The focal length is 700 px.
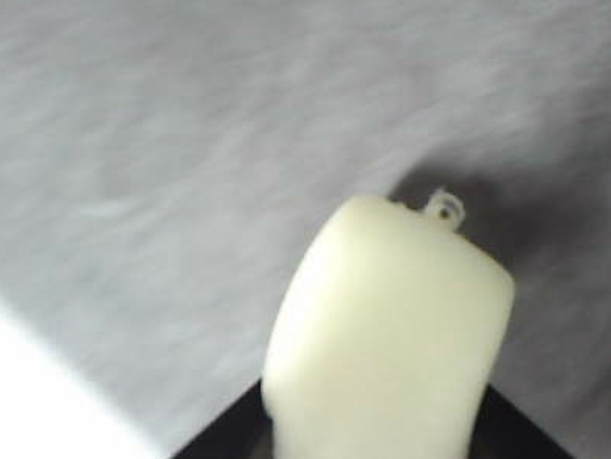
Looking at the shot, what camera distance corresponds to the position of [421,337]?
0.094 m

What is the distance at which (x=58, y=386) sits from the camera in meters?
0.166

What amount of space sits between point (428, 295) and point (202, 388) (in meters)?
0.074

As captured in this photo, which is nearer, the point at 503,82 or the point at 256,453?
the point at 256,453

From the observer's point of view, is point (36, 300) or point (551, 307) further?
point (36, 300)

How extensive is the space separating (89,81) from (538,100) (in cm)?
8.8

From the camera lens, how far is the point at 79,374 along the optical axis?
0.163m

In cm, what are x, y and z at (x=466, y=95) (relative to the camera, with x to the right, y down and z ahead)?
(2.8, -2.3, 11.9)

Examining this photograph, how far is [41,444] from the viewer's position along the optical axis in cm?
17.2

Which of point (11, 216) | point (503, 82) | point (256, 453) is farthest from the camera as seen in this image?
point (11, 216)

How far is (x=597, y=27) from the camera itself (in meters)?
0.109

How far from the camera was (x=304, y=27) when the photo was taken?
0.127 metres

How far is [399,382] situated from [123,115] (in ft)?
0.272

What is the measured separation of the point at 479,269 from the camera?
9.7 cm

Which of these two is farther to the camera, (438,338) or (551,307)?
(551,307)

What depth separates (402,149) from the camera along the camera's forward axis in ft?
0.411

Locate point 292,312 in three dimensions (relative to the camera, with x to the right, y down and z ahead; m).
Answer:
(-0.002, 0.012, 0.099)

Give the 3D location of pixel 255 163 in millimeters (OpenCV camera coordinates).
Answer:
(-10, -13, 136)

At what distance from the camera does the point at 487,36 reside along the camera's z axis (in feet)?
0.379

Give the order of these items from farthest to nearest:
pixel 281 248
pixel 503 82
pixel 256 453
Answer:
pixel 281 248, pixel 503 82, pixel 256 453

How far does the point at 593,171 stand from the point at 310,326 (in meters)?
0.056

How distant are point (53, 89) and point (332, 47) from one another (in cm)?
6.1
